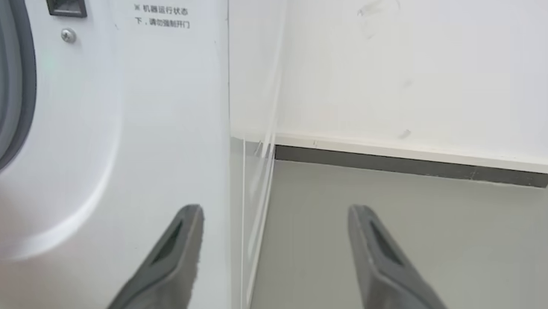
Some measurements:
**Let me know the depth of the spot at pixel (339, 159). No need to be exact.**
Maybe 94 cm.

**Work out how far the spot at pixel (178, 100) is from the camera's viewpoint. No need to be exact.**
Maybe 23 cm.

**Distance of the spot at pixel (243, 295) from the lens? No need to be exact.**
Roughly 43 cm.

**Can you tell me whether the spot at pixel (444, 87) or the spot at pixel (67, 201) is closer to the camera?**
The spot at pixel (67, 201) is in front.

